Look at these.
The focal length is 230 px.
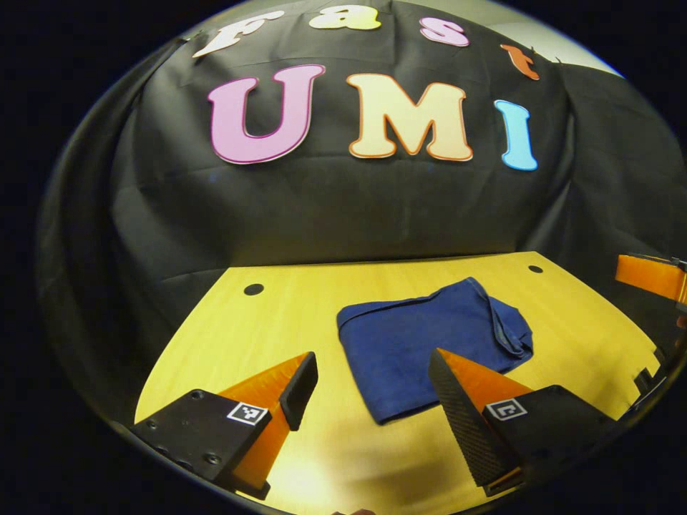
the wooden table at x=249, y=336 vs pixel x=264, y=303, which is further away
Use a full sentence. In this photo, of the wooden table at x=249, y=336 and pixel x=264, y=303, the more distant one is pixel x=264, y=303.
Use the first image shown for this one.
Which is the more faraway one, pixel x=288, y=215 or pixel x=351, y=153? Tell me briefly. For pixel x=288, y=215 versus pixel x=351, y=153, the deeper object is pixel x=288, y=215.
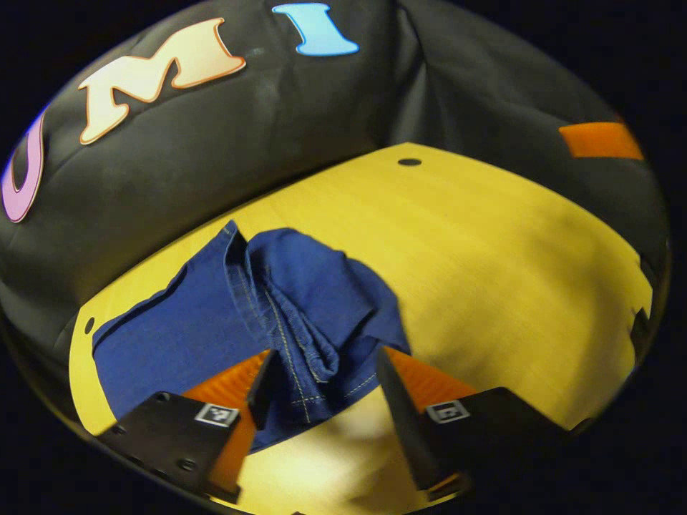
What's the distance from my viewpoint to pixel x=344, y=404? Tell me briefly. The distance from the camera to pixel x=344, y=404 is 14.6 cm.
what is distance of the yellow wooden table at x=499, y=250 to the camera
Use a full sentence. The estimated depth of the yellow wooden table at x=499, y=250 from the camera is 23.7 cm.
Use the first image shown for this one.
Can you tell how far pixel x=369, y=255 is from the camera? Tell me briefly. The z-distance from the camera to pixel x=369, y=255 is 62.5 cm.
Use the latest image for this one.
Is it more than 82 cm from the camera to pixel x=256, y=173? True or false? false
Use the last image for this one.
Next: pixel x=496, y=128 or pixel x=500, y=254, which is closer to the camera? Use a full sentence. Between pixel x=496, y=128 and pixel x=500, y=254, the one closer to the camera is pixel x=500, y=254.
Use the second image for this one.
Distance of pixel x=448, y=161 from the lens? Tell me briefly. The camera is separated from pixel x=448, y=161 by 44.2 cm.
